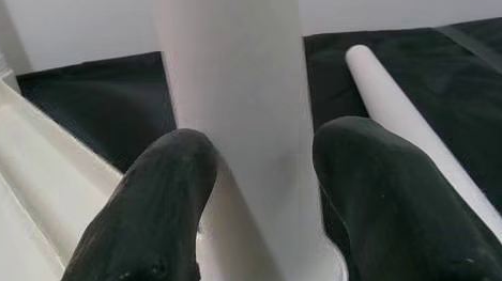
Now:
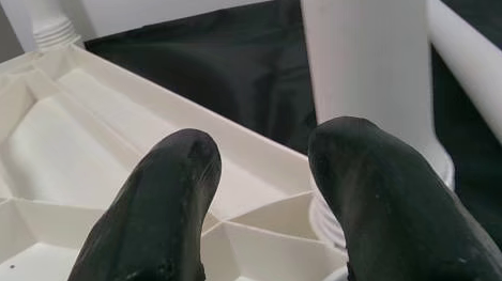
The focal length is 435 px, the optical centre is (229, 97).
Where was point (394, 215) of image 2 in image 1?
on the gripper
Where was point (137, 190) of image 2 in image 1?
on the gripper
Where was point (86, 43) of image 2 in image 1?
[18, 77]
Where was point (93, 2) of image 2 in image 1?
[29, 35]
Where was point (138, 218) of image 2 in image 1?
on the gripper
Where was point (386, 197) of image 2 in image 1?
on the gripper
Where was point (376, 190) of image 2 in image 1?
on the gripper
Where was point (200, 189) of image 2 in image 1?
on the gripper
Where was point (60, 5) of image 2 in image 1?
out of view
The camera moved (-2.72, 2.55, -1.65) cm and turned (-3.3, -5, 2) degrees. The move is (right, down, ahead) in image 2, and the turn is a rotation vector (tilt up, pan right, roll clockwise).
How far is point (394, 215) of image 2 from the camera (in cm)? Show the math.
Same point in image 1: it moves with the camera, so can't triangulate
Depth by eye ≈ 6.5 cm
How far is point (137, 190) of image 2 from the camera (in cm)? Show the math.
Same point in image 1: it moves with the camera, so can't triangulate
Depth by eye ≈ 7.0 cm
